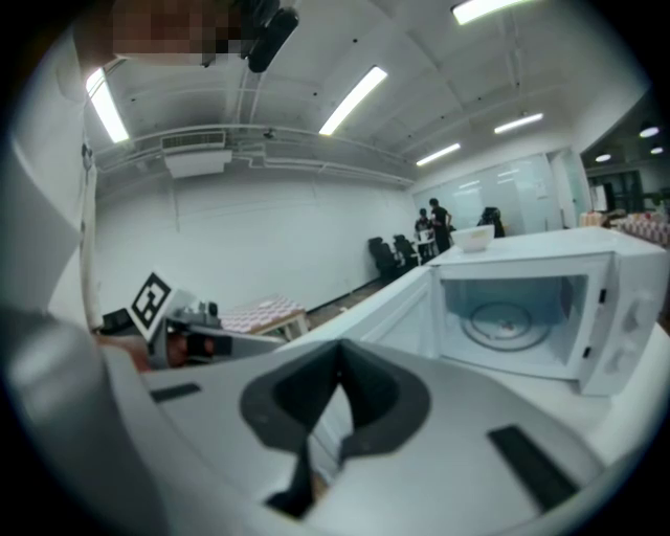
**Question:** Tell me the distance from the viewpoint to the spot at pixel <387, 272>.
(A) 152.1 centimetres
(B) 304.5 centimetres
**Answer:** (B)

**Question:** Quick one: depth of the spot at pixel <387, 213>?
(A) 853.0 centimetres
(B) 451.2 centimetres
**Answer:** (B)

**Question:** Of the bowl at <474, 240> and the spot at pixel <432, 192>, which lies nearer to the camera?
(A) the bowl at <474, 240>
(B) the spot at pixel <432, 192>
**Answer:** (A)

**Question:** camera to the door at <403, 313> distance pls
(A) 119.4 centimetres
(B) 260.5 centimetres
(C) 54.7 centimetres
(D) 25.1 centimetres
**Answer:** (D)

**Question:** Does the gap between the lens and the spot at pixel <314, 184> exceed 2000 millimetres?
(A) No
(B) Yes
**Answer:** (B)

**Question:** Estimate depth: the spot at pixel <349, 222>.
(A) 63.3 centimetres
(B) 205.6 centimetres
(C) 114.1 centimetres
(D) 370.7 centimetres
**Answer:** (D)

